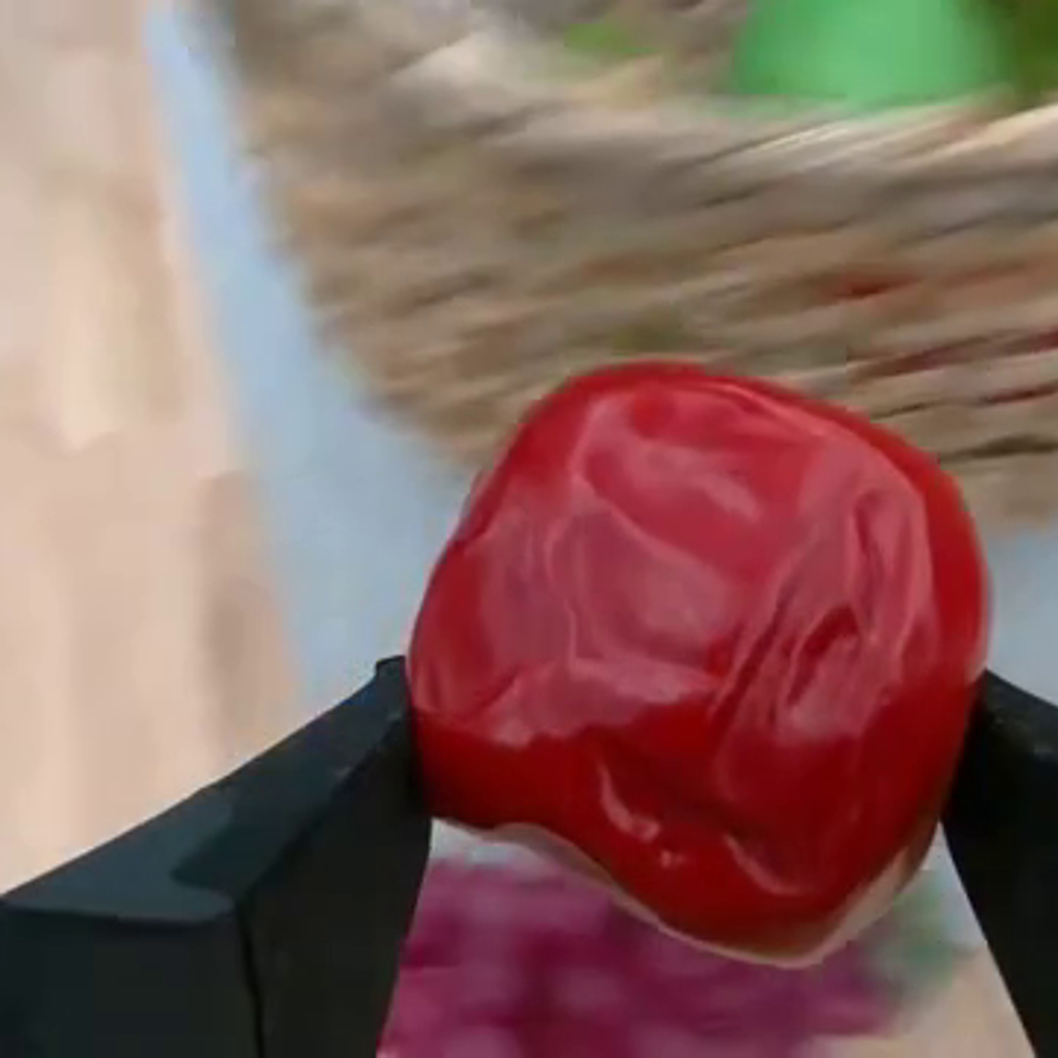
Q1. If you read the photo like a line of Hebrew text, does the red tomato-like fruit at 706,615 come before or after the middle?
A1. Before.

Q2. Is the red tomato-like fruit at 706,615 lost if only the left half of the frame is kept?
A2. Yes.

